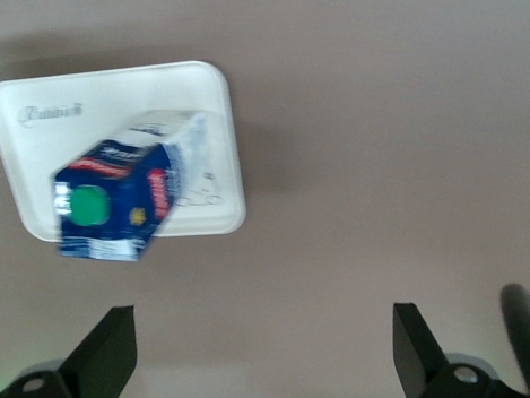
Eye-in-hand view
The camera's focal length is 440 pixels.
<question>In the gripper's own frame, where vertically is the red label located at column 156, row 175 compared with the gripper's line of pointing, in cm?</question>
<answer>1.1 centimetres up.</answer>
<question>Does the end effector need a leftward or rightward shift to align with the red label located at column 156, row 175?</question>
<answer>Left.</answer>
<question>How much left-right adjustment before the fingers are lined up with the green cap, in cm?</question>
<answer>15.1 centimetres to the left.</answer>
<question>In the direction the gripper is pointing, how far off is the red label located at column 156, row 175, in cm?</question>
<answer>Roughly 23.9 centimetres.</answer>
